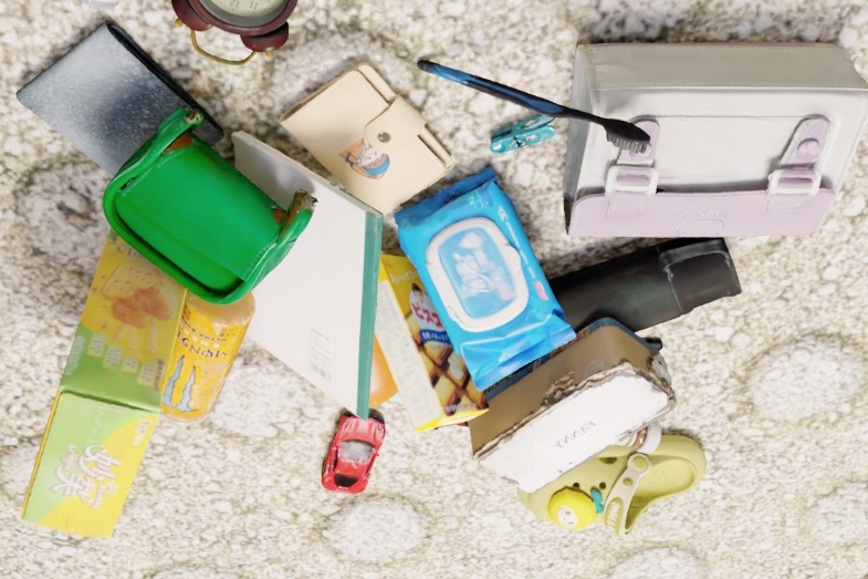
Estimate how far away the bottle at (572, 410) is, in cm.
94.3
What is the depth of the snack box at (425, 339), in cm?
80.7
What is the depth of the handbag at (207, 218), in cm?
73.6
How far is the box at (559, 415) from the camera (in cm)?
85.0
